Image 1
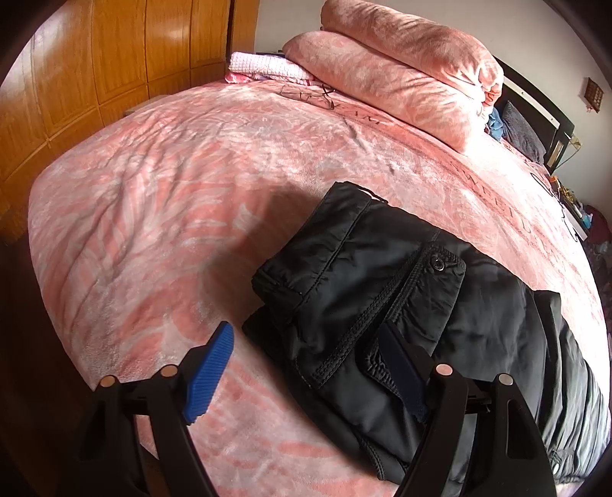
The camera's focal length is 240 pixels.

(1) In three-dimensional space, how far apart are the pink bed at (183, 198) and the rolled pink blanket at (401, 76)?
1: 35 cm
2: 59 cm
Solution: 2: 59 cm
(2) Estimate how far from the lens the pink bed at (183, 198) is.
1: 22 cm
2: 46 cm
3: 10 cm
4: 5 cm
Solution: 1: 22 cm
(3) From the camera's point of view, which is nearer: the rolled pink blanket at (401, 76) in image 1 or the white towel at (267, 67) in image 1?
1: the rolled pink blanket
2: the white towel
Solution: 1: the rolled pink blanket
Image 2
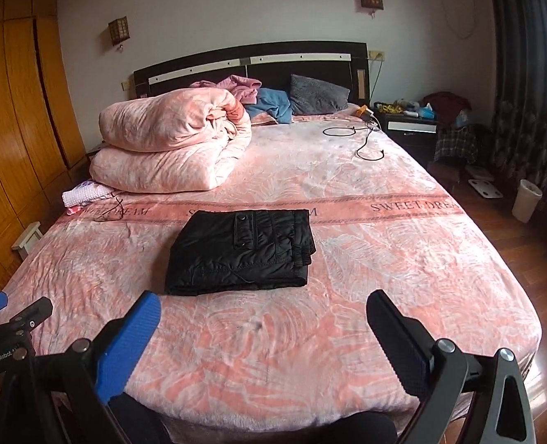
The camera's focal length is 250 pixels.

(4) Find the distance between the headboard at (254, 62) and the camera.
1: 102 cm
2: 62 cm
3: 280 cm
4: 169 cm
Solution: 4: 169 cm
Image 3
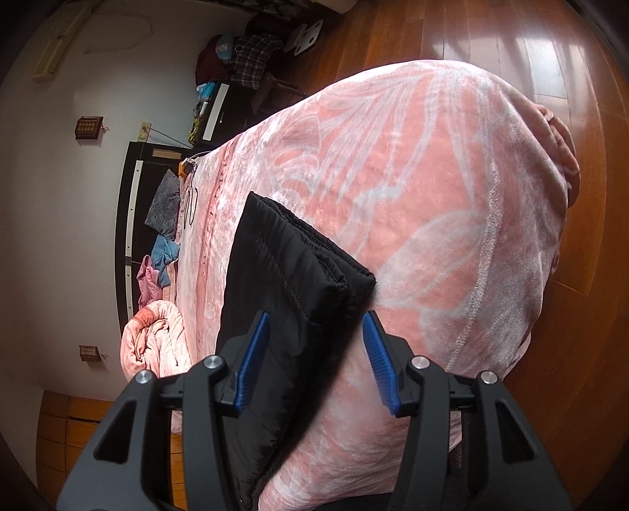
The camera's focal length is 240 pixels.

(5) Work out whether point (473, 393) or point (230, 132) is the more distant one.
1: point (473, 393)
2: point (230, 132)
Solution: 2: point (230, 132)
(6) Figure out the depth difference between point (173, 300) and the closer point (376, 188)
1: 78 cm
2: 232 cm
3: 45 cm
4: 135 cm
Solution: 4: 135 cm
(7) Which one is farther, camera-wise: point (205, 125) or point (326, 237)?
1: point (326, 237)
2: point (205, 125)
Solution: 2: point (205, 125)
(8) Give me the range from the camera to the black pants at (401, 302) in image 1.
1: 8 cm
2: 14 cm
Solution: 2: 14 cm
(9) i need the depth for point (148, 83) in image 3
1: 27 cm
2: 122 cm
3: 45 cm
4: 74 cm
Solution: 2: 122 cm
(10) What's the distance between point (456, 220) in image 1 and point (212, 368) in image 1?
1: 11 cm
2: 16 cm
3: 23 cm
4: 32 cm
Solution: 4: 32 cm
